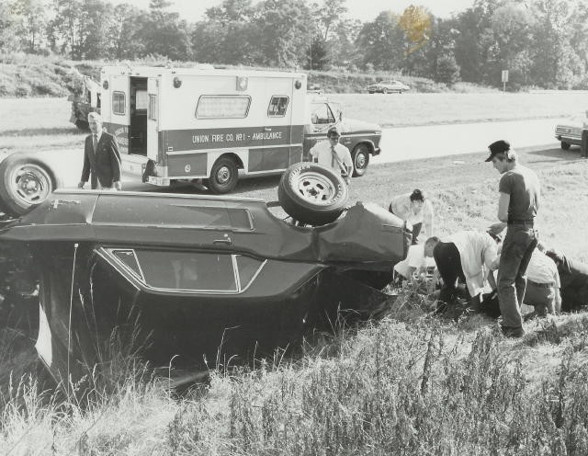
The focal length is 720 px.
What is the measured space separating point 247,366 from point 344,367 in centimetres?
80

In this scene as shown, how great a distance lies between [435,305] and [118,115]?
8331 mm

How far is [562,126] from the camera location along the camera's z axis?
20641mm

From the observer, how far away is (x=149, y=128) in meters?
12.1

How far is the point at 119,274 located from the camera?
16.3 ft

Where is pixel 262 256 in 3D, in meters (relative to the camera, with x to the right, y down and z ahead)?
(-0.23, 0.21, 5.29)

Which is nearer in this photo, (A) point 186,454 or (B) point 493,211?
(A) point 186,454

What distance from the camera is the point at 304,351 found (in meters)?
5.52

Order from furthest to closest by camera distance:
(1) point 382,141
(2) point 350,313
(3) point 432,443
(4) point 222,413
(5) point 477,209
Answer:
(1) point 382,141 > (5) point 477,209 > (2) point 350,313 > (4) point 222,413 > (3) point 432,443

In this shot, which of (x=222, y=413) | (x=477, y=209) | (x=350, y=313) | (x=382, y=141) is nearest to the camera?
(x=222, y=413)

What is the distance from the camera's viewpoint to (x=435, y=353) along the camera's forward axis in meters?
5.55

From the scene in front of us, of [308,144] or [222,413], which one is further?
[308,144]

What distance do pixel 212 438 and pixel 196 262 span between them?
1.38 meters

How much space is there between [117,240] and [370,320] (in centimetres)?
216

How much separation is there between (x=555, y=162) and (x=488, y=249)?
12485 millimetres

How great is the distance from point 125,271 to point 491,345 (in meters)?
2.57

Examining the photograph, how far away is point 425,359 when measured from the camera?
4625 millimetres

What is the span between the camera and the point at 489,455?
384 centimetres

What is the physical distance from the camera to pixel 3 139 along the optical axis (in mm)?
19656

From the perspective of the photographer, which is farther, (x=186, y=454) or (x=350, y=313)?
(x=350, y=313)

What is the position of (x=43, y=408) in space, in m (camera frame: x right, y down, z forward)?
(-1.69, 1.22, 4.87)

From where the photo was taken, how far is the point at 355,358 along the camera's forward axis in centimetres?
537

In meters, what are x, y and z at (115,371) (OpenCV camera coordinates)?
(-1.25, 1.01, 5.06)
